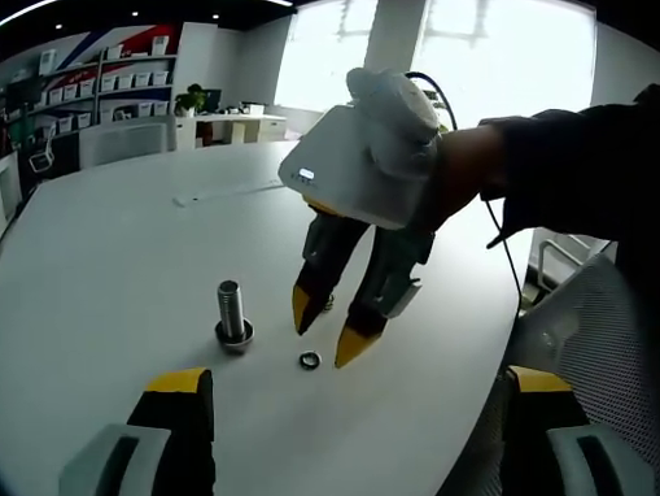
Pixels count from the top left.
Prompt: What's the z-distance of the spot at pixel (328, 166) from the camera?
a. 253mm b. 121mm
Response: b.

Prompt: How far is the spot at pixel (132, 382) from where the picture was taken?
a. 92mm b. 320mm c. 171mm
Response: c.

Prompt: What's the extra depth of the spot at pixel (481, 253) beyond the spot at pixel (186, 322)?
a. 182mm b. 386mm c. 125mm d. 265mm
Response: d.

Prompt: How far does the spot at pixel (132, 382) sit from the spot at pixel (481, 253)?
a. 315mm b. 607mm
Response: b.

Prompt: Which of the two, the spot at pixel (392, 429) or the spot at pixel (138, 101), is further from the camera?
a. the spot at pixel (138, 101) b. the spot at pixel (392, 429)
Response: a.

Prompt: depth of the spot at pixel (294, 87)
a. 5326mm b. 7687mm c. 3690mm
Response: c.

Prompt: How far is the spot at pixel (138, 101) located from the spot at pixel (328, 166)?
a. 8733mm b. 4703mm c. 16216mm d. 2532mm
Response: b.

Prompt: how far is it the spot at pixel (294, 87) to the spot at pixel (186, 322)
a. 7540mm b. 2442mm c. 1390mm d. 4291mm
Response: d.

